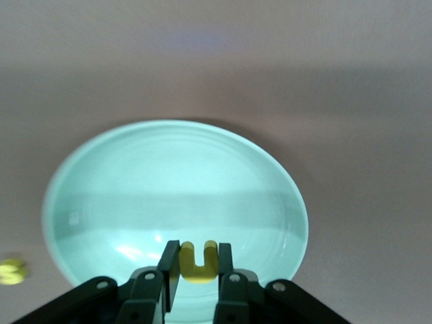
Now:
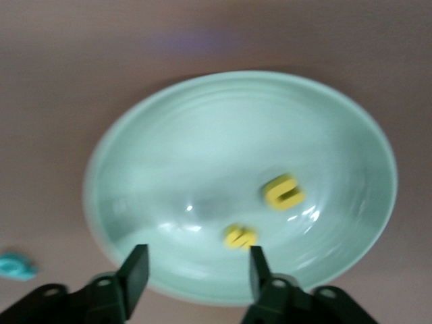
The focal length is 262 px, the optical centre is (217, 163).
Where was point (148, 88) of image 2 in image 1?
[108, 123]
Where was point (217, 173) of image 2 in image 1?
[162, 200]
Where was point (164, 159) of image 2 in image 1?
[116, 183]
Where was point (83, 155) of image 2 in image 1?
[45, 173]
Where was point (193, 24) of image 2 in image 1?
[148, 79]
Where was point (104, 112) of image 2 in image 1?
[69, 138]
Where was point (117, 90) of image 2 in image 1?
[82, 121]
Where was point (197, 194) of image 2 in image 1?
[144, 217]
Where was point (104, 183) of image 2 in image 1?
[58, 199]
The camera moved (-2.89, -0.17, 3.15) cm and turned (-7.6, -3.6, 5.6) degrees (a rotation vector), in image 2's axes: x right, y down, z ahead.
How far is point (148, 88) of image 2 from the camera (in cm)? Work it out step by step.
Match in image 1: (108, 123)
Lens distortion: small
With the camera's turn undone = (108, 123) rotated by (7.6, 3.6, -5.6) degrees = (119, 98)
Shift in x = 119 - 148 = -29 px
Pixels from centre = 119 - 217 = -98 px
Depth = (focal length × move right - pixels from centre × move ahead) / shift = (262 × (-2.89) - (-98) × 3.15) / (-29) = (-757.18 - (-308.7)) / (-29) = -448.48 / (-29) = 15.5 cm
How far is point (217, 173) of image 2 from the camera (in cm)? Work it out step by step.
Match in image 1: (162, 200)
Lens distortion: small
With the camera's turn undone = (162, 200) rotated by (7.6, 3.6, -5.6) degrees = (182, 169)
Shift in x = 182 - 217 = -35 px
Pixels from centre = 182 - 217 = -35 px
Depth = (focal length × move right - pixels from centre × move ahead) / shift = (262 × (-2.89) - (-35) × 3.15) / (-35) = (-757.18 - (-110.25)) / (-35) = -646.93 / (-35) = 18.5 cm
